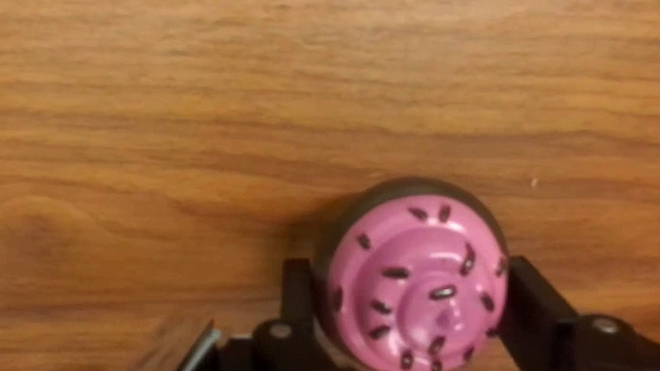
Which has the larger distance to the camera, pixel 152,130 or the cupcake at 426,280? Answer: pixel 152,130
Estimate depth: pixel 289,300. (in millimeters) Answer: about 140 millimeters
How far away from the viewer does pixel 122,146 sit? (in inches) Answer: about 6.5 inches
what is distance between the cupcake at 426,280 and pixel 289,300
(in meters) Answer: about 0.033 meters
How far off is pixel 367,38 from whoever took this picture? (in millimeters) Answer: about 170 millimeters
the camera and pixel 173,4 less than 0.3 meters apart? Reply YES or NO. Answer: YES
